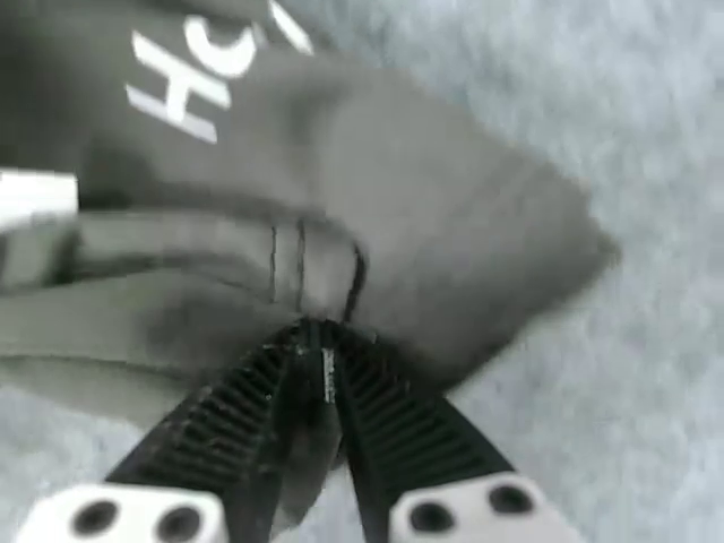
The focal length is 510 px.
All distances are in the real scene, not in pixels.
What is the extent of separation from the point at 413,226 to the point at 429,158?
1.8cm

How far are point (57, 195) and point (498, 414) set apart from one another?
0.490 ft

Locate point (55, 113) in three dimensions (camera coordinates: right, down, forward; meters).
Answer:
(-0.075, -0.038, 0.129)

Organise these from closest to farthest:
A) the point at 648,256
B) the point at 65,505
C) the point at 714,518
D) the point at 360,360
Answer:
1. the point at 65,505
2. the point at 360,360
3. the point at 648,256
4. the point at 714,518

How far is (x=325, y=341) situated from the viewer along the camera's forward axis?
12.5 cm

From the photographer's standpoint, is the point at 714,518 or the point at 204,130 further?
the point at 714,518

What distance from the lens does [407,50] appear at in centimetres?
12.5

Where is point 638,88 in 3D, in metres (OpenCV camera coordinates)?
(0.070, -0.044, 0.127)

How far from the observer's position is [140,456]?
8.6cm

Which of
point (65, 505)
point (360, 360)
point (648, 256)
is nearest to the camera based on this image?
point (65, 505)

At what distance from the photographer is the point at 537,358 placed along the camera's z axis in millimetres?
165

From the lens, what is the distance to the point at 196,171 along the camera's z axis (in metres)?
0.136

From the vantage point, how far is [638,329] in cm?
15.9

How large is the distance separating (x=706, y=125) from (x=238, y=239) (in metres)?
0.125

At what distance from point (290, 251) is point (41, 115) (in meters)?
0.070

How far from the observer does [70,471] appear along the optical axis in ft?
0.621

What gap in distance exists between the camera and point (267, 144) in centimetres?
13.2

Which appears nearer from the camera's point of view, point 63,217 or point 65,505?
point 65,505

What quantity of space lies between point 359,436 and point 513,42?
0.097 meters

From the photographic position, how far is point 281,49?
0.121m

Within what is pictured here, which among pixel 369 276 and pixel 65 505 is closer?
pixel 65 505

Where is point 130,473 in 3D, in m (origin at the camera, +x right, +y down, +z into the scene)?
(-0.036, 0.033, 0.082)

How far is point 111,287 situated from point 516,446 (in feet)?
0.466
